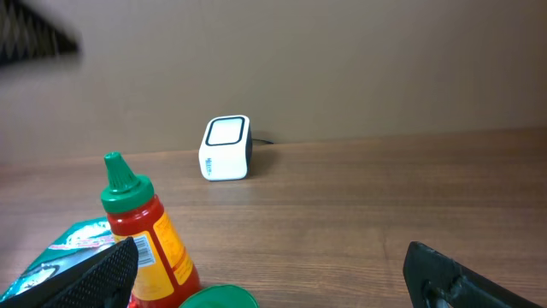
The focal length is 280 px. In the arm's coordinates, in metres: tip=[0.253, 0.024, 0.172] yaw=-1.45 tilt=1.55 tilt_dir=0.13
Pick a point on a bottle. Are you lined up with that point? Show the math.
Bottle: pixel (167, 278)
Going straight down, the gripper lands: below the picture
Gap right in the picture ≈ -0.109 m
Gap up in the picture ≈ 0.101 m
Picture right, in the arm's axes = (cos(yaw), sin(yaw)) = (cos(-1.45), sin(-1.45)) = (0.121, -0.993)
Picture up, in the arm's axes = (-sin(yaw), cos(yaw)) = (0.993, 0.121)
Move = gap right × picture right + gap up × picture up = -0.109 × (0.121, -0.993) + 0.101 × (0.993, 0.121) = (0.087, 0.120) m
Target = tip + move = (0.253, 0.024) + (0.087, 0.120) = (0.340, 0.144) m
Distance to move = √(0.087² + 0.120²) = 0.148 m
Lined up (within 0.02 m)? 0.148 ≥ 0.02, so no
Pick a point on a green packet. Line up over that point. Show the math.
Green packet: pixel (86, 239)
Going straight down, the gripper lands: below the picture
Gap right in the picture ≈ -0.285 m
Gap up in the picture ≈ 0.223 m
Picture right, in the arm's axes = (cos(yaw), sin(yaw)) = (cos(-1.45), sin(-1.45)) = (0.121, -0.993)
Picture up, in the arm's axes = (-sin(yaw), cos(yaw)) = (0.993, 0.121)
Move = gap right × picture right + gap up × picture up = -0.285 × (0.121, -0.993) + 0.223 × (0.993, 0.121) = (0.187, 0.310) m
Target = tip + move = (0.253, 0.024) + (0.187, 0.310) = (0.440, 0.334) m
Distance to move = √(0.187² + 0.310²) = 0.362 m
Lined up to begin with (within 0.02 m)? 0.362 ≥ 0.02, so no
